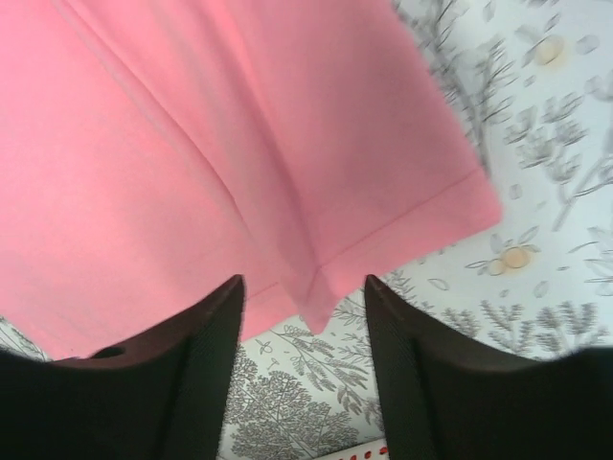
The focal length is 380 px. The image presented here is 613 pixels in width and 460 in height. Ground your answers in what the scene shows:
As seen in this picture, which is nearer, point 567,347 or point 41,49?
point 41,49

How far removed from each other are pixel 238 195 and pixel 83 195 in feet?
0.30

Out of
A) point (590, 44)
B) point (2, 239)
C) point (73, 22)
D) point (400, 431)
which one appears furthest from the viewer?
point (2, 239)

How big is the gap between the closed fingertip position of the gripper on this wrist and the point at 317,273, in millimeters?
61

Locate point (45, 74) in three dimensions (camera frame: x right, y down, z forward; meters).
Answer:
(-0.127, -0.078, 0.180)

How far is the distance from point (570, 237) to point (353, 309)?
0.11 metres

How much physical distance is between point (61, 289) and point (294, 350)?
158mm

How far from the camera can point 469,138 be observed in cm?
16.5

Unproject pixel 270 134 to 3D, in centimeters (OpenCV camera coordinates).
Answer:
(-1.7, -4.7, 17.8)

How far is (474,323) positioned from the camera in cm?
20.8

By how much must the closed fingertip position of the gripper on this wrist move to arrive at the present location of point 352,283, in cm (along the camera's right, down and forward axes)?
(2.7, 0.8, 5.9)

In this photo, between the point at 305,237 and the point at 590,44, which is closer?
the point at 590,44

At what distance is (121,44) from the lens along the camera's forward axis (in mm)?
169

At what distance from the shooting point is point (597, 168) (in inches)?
6.39

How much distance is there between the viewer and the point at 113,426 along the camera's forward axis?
57mm

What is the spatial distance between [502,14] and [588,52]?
0.04 metres

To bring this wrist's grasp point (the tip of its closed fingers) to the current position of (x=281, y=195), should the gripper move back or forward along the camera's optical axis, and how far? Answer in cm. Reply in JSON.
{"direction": "forward", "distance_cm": 4.2}

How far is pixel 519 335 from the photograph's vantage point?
0.21m

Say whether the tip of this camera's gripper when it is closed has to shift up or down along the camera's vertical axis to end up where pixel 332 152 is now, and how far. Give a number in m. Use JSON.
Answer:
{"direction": "up", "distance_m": 0.057}

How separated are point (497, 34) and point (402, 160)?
0.198 feet

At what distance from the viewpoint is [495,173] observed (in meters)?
0.17

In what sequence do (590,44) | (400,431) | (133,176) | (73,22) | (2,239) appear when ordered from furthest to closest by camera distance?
(2,239) → (133,176) → (73,22) → (590,44) → (400,431)

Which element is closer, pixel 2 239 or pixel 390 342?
pixel 390 342

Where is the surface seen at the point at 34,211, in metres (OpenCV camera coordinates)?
(-0.160, -0.014, 0.220)

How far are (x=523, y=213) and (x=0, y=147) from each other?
10.76 inches

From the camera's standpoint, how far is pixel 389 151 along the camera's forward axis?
17.2cm

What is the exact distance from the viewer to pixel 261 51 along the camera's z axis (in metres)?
0.16
